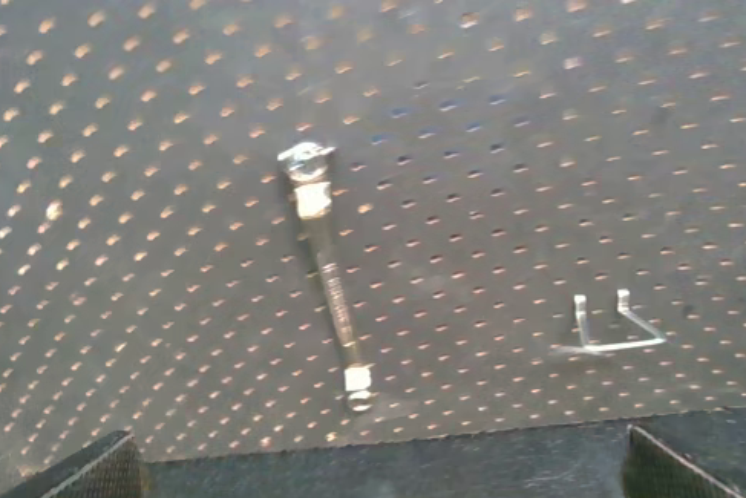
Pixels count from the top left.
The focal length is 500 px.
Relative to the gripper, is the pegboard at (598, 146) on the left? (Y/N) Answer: N.
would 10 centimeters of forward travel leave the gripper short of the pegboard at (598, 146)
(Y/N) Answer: Y.
